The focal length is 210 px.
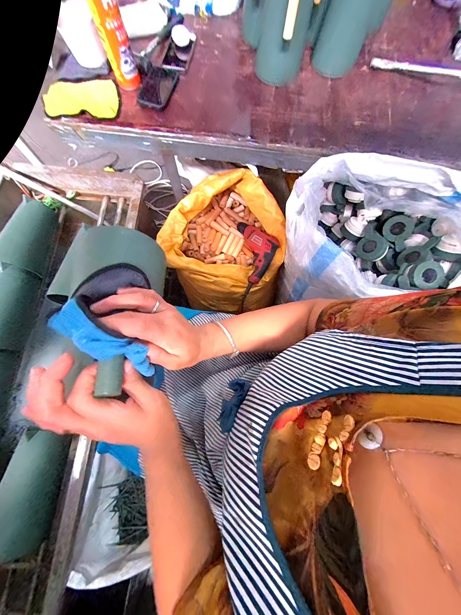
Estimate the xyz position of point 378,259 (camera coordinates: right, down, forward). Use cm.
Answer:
(43.6, -14.0, 61.6)

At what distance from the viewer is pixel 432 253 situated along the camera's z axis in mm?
554

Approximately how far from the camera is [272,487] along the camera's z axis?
0.199m

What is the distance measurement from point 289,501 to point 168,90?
918 mm

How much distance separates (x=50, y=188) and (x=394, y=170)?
1.101 metres

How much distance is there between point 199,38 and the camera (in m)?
0.688

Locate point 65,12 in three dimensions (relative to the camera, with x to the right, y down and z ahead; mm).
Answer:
(-434, -775, 551)

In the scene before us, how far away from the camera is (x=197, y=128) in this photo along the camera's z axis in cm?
58.3

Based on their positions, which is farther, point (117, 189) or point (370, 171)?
point (117, 189)

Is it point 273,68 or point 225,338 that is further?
point 273,68

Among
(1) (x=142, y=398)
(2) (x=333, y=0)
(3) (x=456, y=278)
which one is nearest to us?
(1) (x=142, y=398)

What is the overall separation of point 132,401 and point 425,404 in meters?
0.259

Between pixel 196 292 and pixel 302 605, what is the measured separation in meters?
0.740

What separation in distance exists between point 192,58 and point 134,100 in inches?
10.04

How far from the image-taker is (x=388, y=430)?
0.172 meters

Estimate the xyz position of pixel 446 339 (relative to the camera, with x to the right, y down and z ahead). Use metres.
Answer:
(0.180, 0.026, 0.175)

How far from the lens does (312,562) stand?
141 mm

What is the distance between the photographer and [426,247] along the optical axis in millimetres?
561

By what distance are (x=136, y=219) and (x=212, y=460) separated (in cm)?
70.3

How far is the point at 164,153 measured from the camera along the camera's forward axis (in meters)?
0.642

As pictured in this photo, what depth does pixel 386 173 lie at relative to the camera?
20.51 inches

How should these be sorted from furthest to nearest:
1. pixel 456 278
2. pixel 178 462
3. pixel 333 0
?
1. pixel 333 0
2. pixel 456 278
3. pixel 178 462
